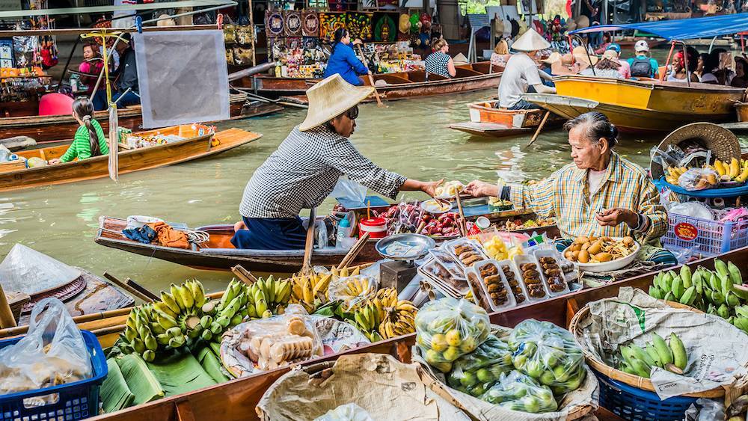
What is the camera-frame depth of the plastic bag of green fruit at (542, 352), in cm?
204.5
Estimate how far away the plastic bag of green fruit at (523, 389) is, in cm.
197.9
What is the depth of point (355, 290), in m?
3.264
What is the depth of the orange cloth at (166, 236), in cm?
502.7
